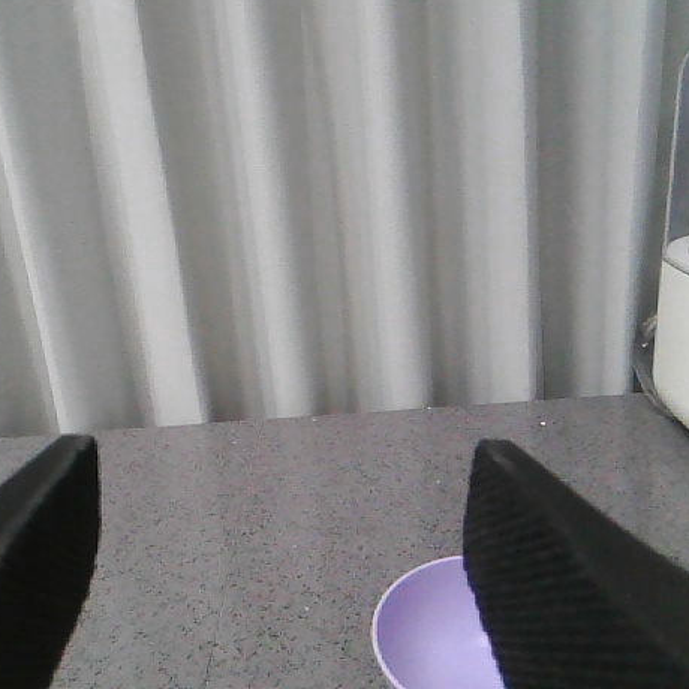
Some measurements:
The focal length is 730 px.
side offset from the fingertips to the lavender bowl at (430, 643) - right by 9.1 centimetres
TCP to the lavender bowl at (430, 643) along tool axis - 24.9 centimetres
Up or down in image to aim the gripper at the lavender bowl at (430, 643) - down
